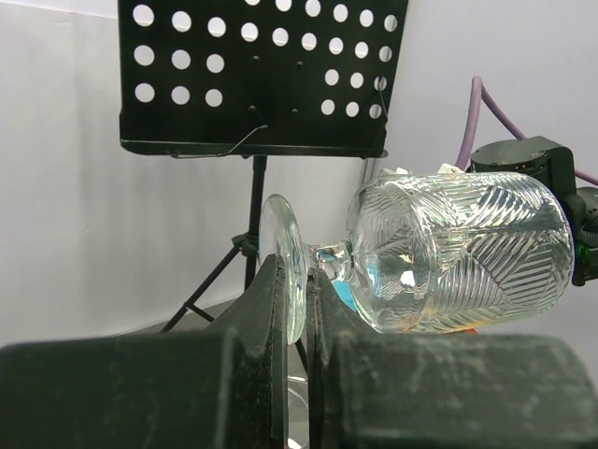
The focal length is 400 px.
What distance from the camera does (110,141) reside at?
2.278ft

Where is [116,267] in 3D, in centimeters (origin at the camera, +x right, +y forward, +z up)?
(-35.4, 78.9, -8.4)

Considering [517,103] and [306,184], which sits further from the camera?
[306,184]

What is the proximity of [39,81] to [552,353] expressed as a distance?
0.731 meters

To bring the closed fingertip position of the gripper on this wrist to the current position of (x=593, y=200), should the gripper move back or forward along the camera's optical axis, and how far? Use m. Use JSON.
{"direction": "forward", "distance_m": 0.181}

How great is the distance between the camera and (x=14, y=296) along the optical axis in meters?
0.694

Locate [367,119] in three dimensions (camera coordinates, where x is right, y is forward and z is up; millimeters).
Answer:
(110, 642, 168)

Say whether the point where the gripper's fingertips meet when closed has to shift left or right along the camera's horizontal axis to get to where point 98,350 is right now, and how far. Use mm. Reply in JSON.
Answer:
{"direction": "left", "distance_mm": 18}

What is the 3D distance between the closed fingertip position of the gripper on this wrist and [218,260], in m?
0.815

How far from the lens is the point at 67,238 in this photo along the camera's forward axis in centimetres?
71.2

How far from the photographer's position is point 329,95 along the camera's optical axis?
60.3cm

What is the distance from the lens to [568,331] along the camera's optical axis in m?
0.796

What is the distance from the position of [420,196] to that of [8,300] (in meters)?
0.780

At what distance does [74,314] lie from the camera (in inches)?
30.45

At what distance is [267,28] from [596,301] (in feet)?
2.505

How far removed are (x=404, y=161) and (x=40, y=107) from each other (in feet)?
2.591

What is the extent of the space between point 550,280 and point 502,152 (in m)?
0.197

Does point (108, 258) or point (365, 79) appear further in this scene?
point (108, 258)

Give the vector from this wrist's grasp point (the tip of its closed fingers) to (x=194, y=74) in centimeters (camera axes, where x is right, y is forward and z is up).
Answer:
(-13.4, 36.8, 21.0)

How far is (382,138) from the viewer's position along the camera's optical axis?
66.6 centimetres

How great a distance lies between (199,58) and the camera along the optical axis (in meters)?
0.513

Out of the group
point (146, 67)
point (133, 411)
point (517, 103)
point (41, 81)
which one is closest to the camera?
point (133, 411)

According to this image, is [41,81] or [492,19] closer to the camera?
[41,81]

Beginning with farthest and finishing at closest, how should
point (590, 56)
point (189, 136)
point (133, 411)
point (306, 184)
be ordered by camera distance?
point (306, 184)
point (590, 56)
point (189, 136)
point (133, 411)

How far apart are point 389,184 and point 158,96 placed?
0.440 m

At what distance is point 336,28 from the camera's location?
570mm

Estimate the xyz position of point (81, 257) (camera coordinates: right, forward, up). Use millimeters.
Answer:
(-394, 739, -60)
